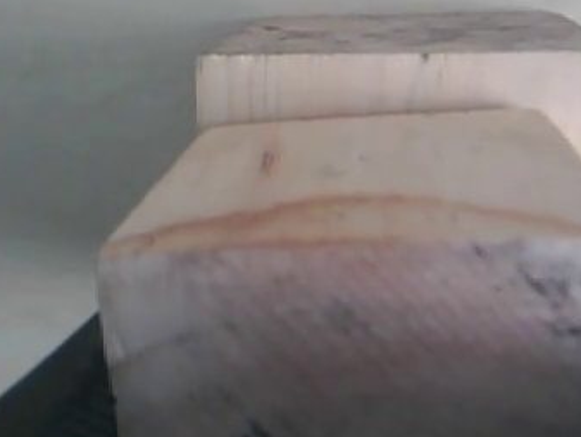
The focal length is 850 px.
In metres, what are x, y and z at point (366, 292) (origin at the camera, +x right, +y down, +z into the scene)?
(0.008, 0.008, 0.094)

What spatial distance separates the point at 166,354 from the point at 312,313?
0.018 m

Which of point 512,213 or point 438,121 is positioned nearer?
point 512,213

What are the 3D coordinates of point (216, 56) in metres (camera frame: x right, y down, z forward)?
(-0.014, -0.030, 0.157)

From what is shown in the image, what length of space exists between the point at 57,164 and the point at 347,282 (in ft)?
0.580

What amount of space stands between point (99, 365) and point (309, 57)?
7.4cm

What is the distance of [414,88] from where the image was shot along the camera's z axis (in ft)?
0.503

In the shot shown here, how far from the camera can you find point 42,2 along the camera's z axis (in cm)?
23.9

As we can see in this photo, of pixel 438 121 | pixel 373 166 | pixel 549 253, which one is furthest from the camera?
pixel 438 121

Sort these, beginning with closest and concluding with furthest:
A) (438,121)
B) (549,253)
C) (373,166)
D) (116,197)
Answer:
(549,253) → (373,166) → (438,121) → (116,197)

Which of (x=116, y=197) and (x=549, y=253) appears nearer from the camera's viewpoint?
(x=549, y=253)

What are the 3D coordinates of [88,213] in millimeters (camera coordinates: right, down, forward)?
(-59, -2, 257)

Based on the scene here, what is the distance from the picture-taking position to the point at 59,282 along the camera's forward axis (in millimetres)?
266

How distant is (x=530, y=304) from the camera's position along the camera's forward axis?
9.3 cm

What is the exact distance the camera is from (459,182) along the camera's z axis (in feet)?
0.360

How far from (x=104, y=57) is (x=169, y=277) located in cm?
15.7

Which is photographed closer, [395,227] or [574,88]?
[395,227]

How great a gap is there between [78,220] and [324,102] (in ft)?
0.406

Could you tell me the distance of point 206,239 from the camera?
0.097 meters

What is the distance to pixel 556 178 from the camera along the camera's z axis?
0.111 meters

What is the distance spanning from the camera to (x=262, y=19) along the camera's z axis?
0.229 m

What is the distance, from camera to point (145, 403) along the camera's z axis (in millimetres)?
103

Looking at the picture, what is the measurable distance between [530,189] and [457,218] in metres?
0.015
